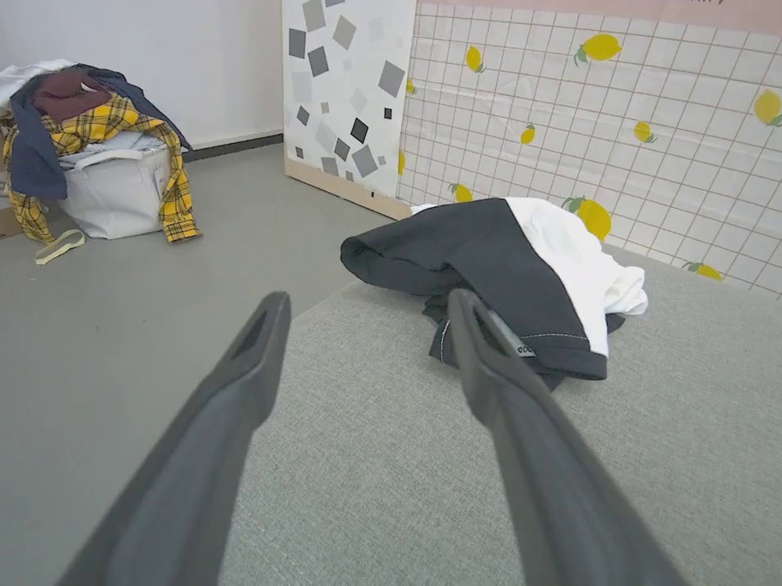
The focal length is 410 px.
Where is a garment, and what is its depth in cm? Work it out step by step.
Position in the image: (67, 94)
Edges: (34, 106), (96, 81)
Size in pixels = √((96 − 34)² + (106 − 81)²) = 67 px
Real size ≈ 15.1 cm
Distance = focal length × real size ÷ size in pixels = 410 × 15.1 ÷ 67 = 92.4 cm
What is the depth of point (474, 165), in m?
1.061
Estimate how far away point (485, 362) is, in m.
0.085
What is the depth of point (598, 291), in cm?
28.8
